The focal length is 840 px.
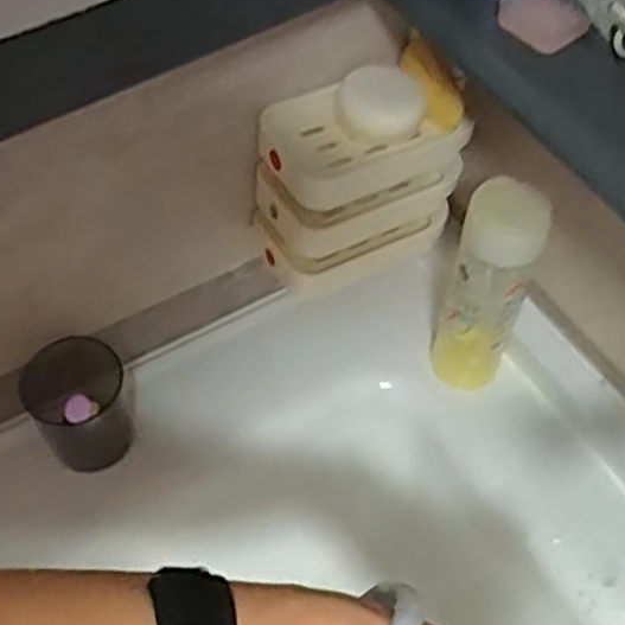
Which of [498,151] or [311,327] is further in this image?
[311,327]

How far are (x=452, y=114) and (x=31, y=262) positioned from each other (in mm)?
309

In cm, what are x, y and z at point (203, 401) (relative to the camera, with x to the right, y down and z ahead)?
(-9.0, 7.3, 70.6)

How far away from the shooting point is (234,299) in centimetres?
74.3

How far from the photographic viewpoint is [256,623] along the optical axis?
39.1 centimetres

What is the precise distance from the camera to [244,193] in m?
0.650

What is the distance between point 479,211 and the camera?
58.2 cm

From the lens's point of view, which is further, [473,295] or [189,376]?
[189,376]

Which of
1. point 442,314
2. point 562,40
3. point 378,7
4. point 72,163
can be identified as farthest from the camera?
point 442,314

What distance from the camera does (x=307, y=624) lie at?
39.8 centimetres

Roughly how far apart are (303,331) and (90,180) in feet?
0.854

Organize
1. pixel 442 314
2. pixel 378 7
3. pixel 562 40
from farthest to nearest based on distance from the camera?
pixel 442 314 → pixel 378 7 → pixel 562 40

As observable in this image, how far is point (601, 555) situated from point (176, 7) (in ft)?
1.643

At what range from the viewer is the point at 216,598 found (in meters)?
0.387

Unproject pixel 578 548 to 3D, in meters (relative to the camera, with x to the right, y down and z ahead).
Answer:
(0.207, 0.183, 0.657)

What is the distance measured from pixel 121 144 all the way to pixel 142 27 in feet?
0.435

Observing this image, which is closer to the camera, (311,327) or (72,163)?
(72,163)

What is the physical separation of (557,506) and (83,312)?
0.400 metres

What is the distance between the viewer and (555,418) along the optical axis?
70.2 cm

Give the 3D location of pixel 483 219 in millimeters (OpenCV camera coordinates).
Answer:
(119, -64, 581)

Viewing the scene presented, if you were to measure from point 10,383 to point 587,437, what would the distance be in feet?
1.485

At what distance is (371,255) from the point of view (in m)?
0.664

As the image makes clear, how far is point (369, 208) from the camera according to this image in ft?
2.008
